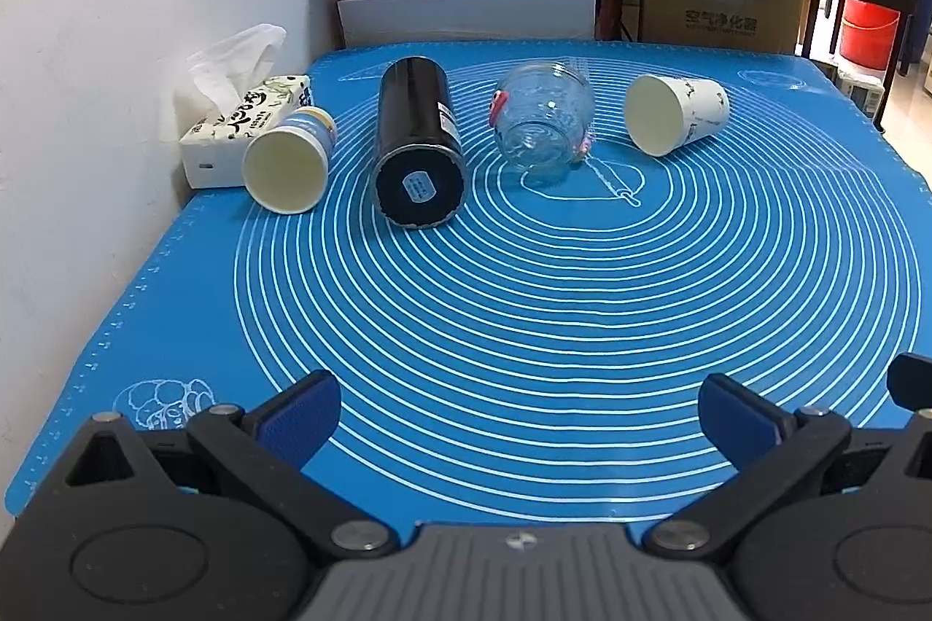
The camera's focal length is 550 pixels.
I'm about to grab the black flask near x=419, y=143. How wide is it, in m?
Looks like 0.057 metres.
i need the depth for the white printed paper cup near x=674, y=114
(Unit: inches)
16.1 inches.
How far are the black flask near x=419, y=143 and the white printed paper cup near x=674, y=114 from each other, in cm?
That's roughly 20.2 centimetres.
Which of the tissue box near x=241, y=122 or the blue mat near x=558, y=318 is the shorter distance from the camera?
It looks like the blue mat is nearer.
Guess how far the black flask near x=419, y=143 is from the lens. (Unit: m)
0.340 metres from the camera.
